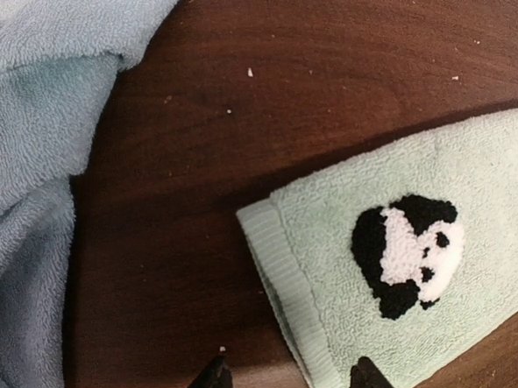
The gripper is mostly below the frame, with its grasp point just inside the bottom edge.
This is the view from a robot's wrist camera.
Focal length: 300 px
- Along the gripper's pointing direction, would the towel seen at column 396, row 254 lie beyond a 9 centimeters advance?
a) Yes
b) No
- b)
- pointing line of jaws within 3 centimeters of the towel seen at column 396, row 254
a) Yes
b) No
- b)
